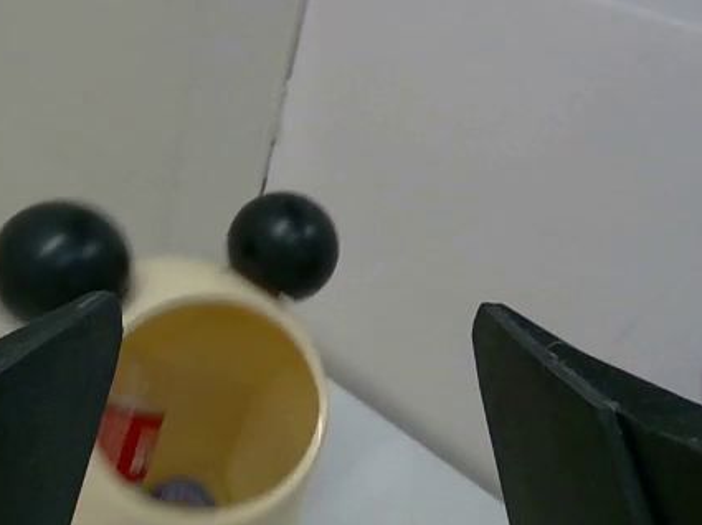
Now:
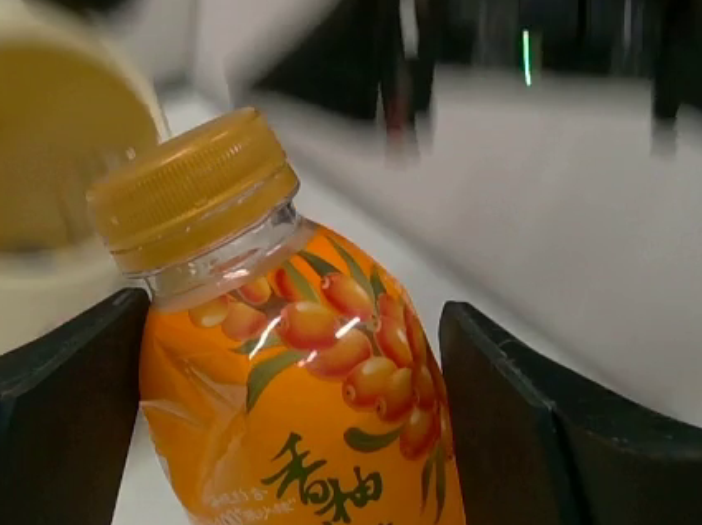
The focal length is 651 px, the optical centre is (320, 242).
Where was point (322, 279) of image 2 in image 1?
moved
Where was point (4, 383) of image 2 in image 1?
on the gripper
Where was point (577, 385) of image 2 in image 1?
on the gripper
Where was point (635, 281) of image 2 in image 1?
out of view
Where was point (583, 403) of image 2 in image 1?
on the gripper
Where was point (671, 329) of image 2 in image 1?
out of view
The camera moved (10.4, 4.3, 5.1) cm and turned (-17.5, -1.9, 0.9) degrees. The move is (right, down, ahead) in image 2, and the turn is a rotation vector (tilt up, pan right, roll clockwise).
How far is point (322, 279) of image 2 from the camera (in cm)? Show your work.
Same point in image 1: it moved, so can't triangulate
Depth by eye ≈ 13.9 cm
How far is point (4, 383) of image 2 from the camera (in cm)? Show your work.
Same point in image 1: it moves with the camera, so can't triangulate
Depth by eye ≈ 10.6 cm
